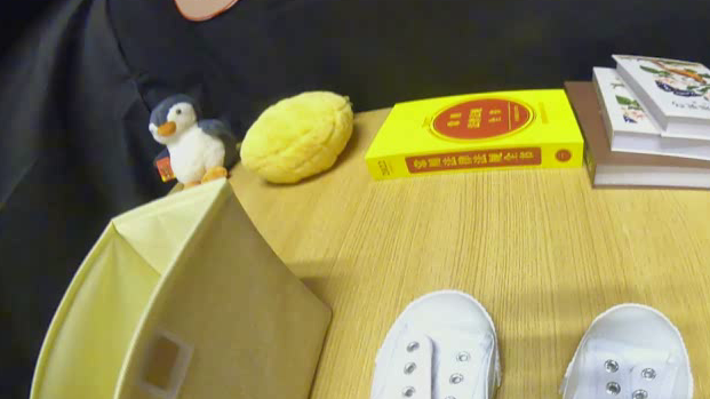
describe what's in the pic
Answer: A table holds a pair of white shoes, an open cream storage box, a penguin toy, a yellow plush, a thick yellow book and a stack of other books, with dark cloth behind.
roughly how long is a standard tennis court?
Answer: A tennis court is about 23.8 metres (78 feet) long.
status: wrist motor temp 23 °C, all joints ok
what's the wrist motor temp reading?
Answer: 23 °C
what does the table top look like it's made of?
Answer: Wood, or a wood-look finish
I'd like the distance from the camera to the cream fabric storage box @ (194, 369). A rough figure will do. Reply in plain English.
Answer: Its depth is about 18 cm.
How far are the wooden table @ (537, 232) and the cream fabric storage box @ (194, 369) from each other? A rough figure will do. Reply in plain English.
Answer: It comes to 31 cm.
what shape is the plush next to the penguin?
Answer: It's a rounded, slightly lumpy oval.
